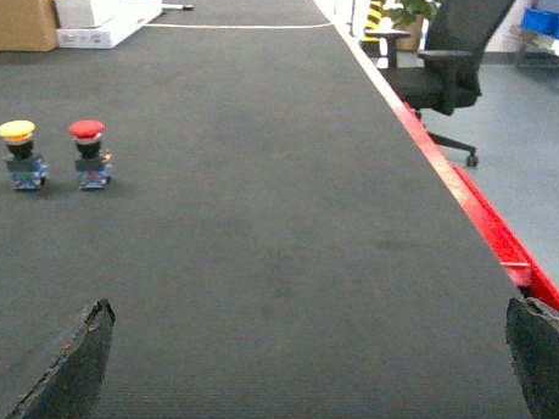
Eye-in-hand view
From this vantage point, how far off is the spot at pixel (326, 274) in mm?
464 mm
How far away from the viewer does the spot at pixel (123, 352) sit in mm?
375 mm
Is the spot at pixel (258, 232) more than 370 mm from where the picture was taken? Return a boolean.
true
The spot at pixel (323, 52) closer than the spot at pixel (26, 67)? Return a boolean.
false
Measure how far the spot at pixel (326, 274) and the spot at pixel (258, 232) are from each other. In mm, please.
97 mm
Can you tell if the spot at pixel (179, 318) is more than 190 mm away from the camera? Return a boolean.
true
